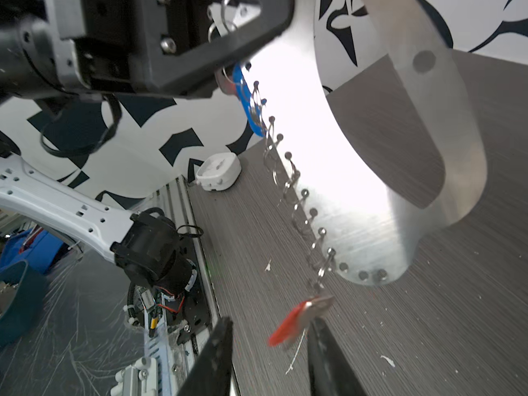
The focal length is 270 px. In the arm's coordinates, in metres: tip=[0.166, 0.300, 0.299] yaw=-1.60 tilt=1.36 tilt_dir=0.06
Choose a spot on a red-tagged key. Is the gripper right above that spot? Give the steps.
Red-tagged key: pixel (312, 308)
Going straight down, the gripper lands: below the image
Gap right in the image ≈ -0.022 m
Gap up in the image ≈ 0.077 m
Image right, in the arm's axes = (cos(yaw), sin(yaw)) = (cos(-1.60), sin(-1.60)) = (-0.029, -1.000)
Image up, in the arm's axes = (-sin(yaw), cos(yaw)) = (1.000, -0.029)
Move = gap right × image right + gap up × image up = -0.022 × (-0.029, -1.000) + 0.077 × (1.000, -0.029) = (0.078, 0.020) m
Target = tip + move = (0.166, 0.300) + (0.078, 0.020) = (0.244, 0.320) m
Distance to move = √(0.078² + 0.020²) = 0.081 m
Lined up (within 0.02 m)? 0.081 ≥ 0.02, so no
